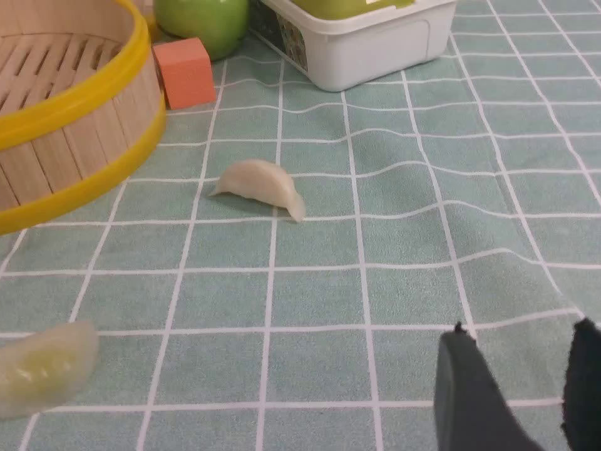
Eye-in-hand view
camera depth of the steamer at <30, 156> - 30.6 cm
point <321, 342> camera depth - 26.0 cm
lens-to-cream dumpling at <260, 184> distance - 32.4 cm
